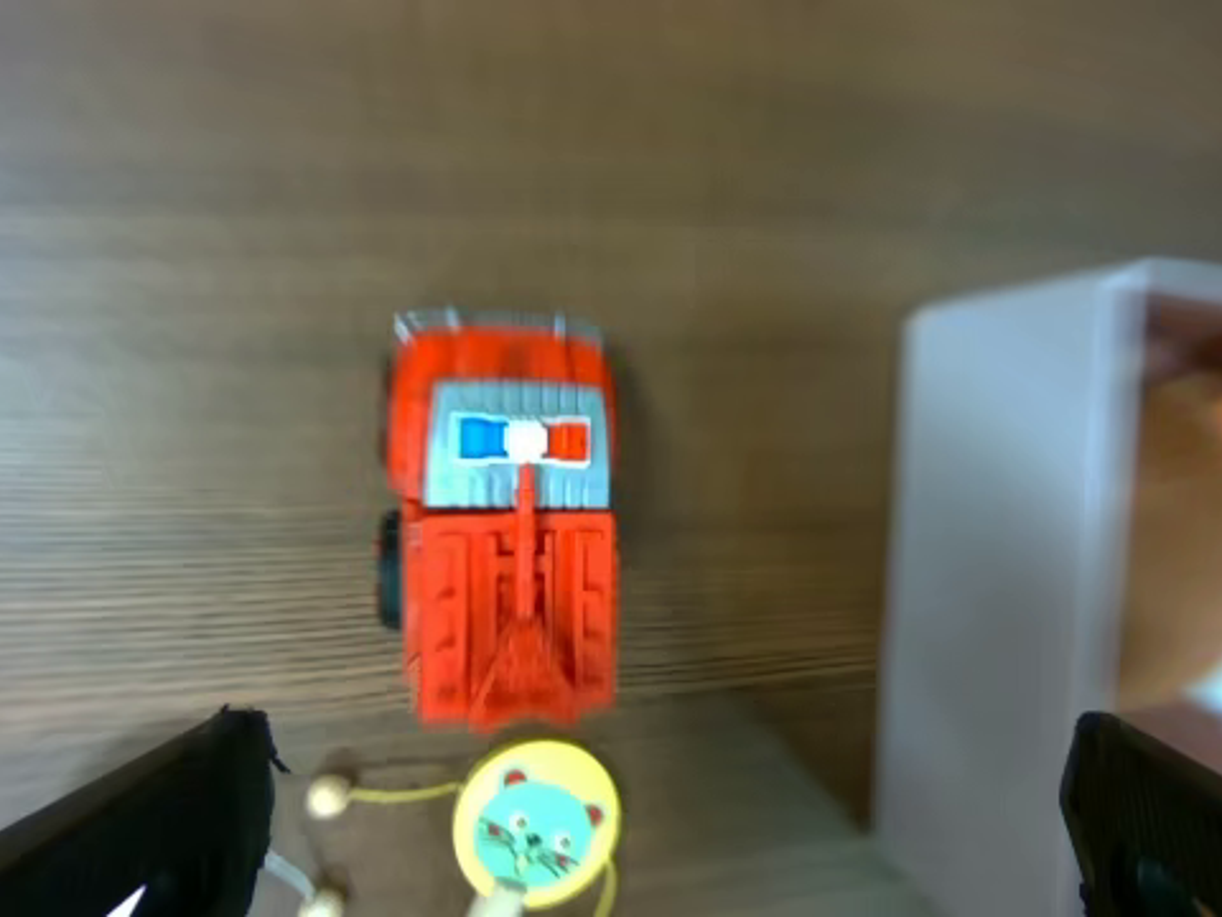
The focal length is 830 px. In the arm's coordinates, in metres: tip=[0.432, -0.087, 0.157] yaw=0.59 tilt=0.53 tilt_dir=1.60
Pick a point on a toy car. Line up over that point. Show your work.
Toy car: pixel (500, 393)
Where the gripper would land: (541, 604)
Error right in the picture ≈ -0.009 m
Error up in the picture ≈ 0.047 m
Picture right, in the arm's axes = (cos(yaw), sin(yaw)) = (cos(0.59), sin(0.59)) = (0.831, 0.556)
Picture up, in the arm's axes = (-sin(yaw), cos(yaw)) = (-0.556, 0.831)
Move = error right * picture right + error up * picture up = -0.009 * (0.831, 0.556) + 0.047 * (-0.556, 0.831) = (-0.034, 0.034) m
Target = tip + move = (0.432, -0.087) + (-0.034, 0.034) = (0.398, -0.053) m
Length of the move = sqrt((-0.034)^2 + 0.034^2) = 0.048 m
Lined up already (within 0.02 m)? 0.048 >= 0.02, so no
